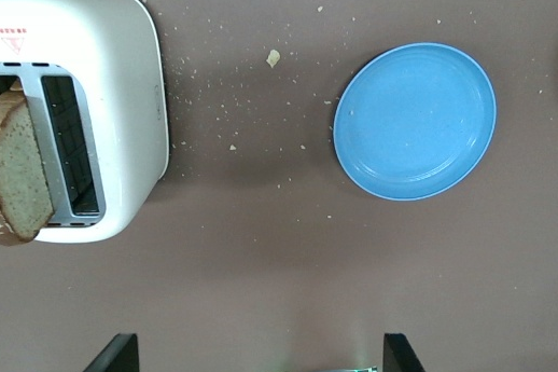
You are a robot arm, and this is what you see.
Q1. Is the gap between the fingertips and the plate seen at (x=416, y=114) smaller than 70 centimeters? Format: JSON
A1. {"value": true}

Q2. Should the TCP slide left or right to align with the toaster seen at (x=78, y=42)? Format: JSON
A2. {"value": "left"}

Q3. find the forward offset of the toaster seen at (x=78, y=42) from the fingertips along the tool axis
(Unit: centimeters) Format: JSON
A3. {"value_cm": 17}

